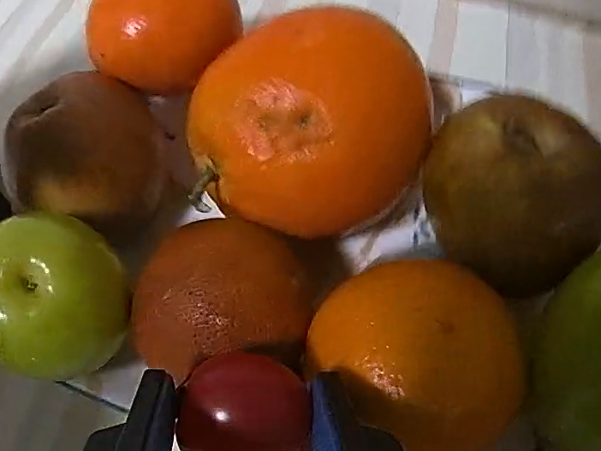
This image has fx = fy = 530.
Of the big orange near (309, 119) and the green apple, the smaller one in real life is the green apple.
If the robot picked up the brighter orange near (416, 354), it would carry it to the green apple by moving it to the left in the frame.
For the big orange near (309, 119) versus the brighter orange near (416, 354) in the camera frame, the vertical direction is up.
Compared with the big orange near (309, 119), the green apple sits to the left in the photo.
